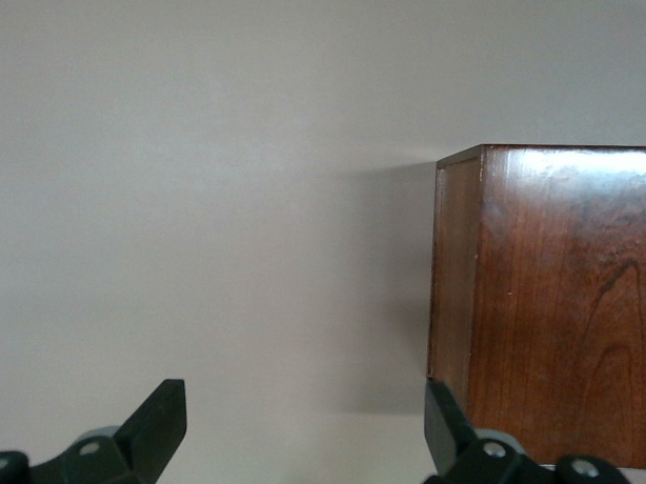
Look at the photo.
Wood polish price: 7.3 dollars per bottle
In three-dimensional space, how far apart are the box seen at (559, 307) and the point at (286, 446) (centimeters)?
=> approximately 48.8cm
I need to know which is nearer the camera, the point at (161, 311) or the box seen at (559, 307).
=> the box seen at (559, 307)
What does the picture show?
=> It shows a glossy reddish-brown wooden box-like object by a plain pale wall, with two black gripper fingers at the bottom.
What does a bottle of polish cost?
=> 7.3 dollars
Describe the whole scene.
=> A plain, pale grey wall fills most of the view, with a shiny dark wooden box-shaped object on the right casting a soft shadow on it. Two black gripper fingers with visible screws reach in from the bottom edge, and bright light reflects off the top of the wood.
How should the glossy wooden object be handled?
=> Grip it gently with padded or soft contact so its polished finish doesn't get scratched.
